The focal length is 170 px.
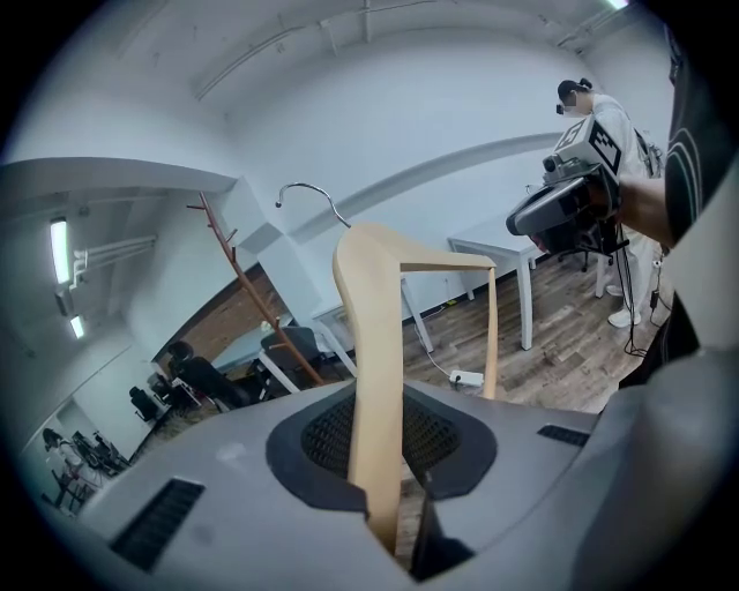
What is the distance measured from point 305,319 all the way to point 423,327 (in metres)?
1.175

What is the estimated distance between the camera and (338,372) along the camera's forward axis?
166.9 centimetres

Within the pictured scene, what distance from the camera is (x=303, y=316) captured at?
1736 mm

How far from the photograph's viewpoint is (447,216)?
5.044 feet

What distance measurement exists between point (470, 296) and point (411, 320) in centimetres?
70.3

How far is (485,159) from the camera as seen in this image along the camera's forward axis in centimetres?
130.7

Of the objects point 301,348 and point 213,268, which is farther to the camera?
point 213,268

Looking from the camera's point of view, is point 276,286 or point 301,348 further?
point 276,286

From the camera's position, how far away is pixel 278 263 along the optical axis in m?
1.548

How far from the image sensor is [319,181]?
1344 millimetres

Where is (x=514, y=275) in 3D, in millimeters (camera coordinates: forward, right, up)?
(1678, 1637, 218)

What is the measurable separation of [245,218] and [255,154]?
678 mm

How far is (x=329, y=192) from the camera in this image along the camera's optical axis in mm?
1382

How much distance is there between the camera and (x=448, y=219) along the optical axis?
1.548 metres

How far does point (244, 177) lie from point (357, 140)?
1026 millimetres

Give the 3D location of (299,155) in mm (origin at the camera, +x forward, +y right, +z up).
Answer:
(1245, -646, 1241)

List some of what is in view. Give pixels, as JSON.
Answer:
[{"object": "hook", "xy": [296, 185]}]
